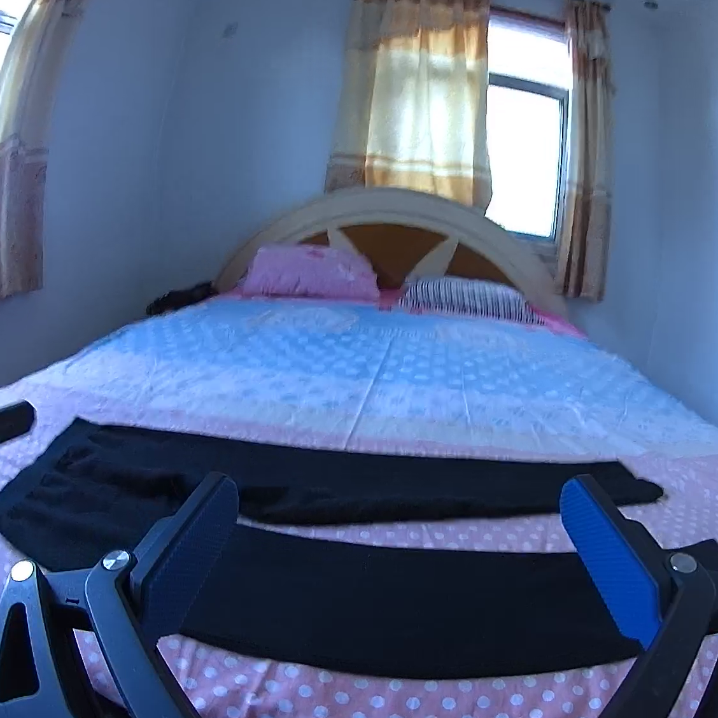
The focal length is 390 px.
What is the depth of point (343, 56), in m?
1.65
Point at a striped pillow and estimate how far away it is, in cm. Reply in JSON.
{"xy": [448, 295], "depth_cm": 170.4}
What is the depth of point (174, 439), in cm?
47.7
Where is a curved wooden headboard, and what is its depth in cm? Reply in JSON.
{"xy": [412, 234], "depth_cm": 190.4}
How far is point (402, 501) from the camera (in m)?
0.42
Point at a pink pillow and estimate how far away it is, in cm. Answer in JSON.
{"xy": [282, 268], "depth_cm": 155.6}
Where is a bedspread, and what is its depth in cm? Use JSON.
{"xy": [324, 375], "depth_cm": 82.6}
